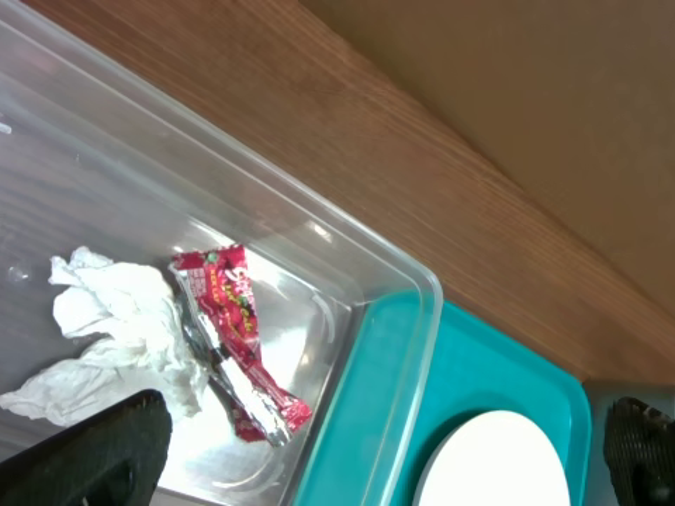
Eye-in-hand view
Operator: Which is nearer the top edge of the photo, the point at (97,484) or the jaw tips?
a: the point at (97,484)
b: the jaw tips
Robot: b
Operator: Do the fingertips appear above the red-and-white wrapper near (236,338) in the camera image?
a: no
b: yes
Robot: a
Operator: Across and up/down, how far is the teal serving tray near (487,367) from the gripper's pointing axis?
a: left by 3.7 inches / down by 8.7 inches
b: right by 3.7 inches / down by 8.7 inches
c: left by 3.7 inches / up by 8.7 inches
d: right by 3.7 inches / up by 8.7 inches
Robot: b
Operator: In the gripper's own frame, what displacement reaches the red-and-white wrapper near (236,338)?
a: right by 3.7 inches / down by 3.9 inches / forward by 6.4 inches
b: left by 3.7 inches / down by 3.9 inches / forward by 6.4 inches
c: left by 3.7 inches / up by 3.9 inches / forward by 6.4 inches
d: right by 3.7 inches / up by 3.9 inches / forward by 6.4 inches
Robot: b
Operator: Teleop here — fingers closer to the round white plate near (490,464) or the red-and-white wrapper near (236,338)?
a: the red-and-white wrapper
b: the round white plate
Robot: a
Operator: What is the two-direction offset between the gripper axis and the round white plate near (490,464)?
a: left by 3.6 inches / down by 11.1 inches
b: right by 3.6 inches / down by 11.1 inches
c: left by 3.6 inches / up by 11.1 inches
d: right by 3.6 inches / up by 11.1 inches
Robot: b
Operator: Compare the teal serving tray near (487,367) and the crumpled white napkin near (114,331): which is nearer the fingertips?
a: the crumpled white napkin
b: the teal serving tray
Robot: a
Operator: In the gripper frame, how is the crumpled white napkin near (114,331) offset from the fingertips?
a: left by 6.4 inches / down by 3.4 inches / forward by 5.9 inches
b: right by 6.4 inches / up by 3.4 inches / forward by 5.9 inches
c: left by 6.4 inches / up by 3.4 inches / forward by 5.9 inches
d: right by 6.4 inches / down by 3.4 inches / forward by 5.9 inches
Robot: a
